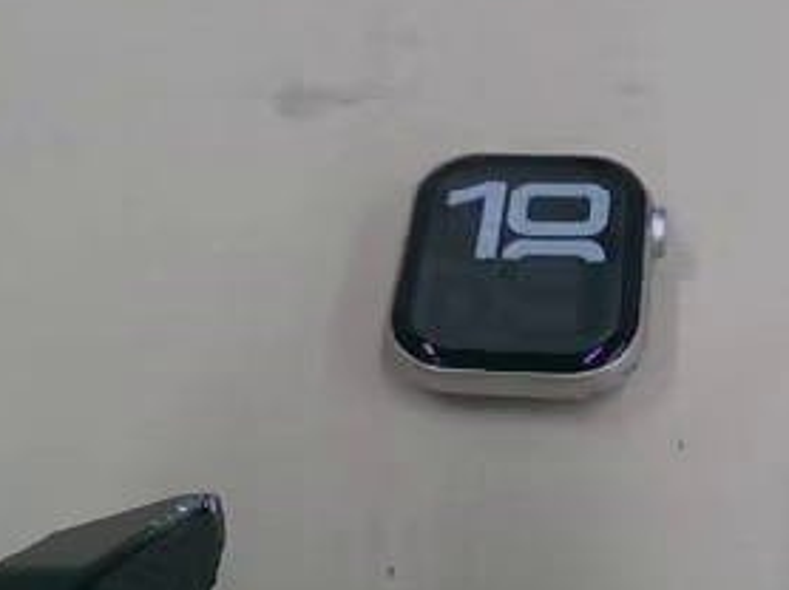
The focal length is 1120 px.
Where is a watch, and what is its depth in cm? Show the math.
Location: (532, 253)
Edges: (400, 271), (647, 280)
Size in the image = √((647 - 400)² + (280 - 271)²) = 247 px
Actual size ≈ 3.5 cm
Depth = focal length · actual size / size in the image = 1120 · 3.5 / 247 = 15.9 cm
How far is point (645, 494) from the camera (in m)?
0.146
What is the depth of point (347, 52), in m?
0.194
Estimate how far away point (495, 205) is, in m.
0.162
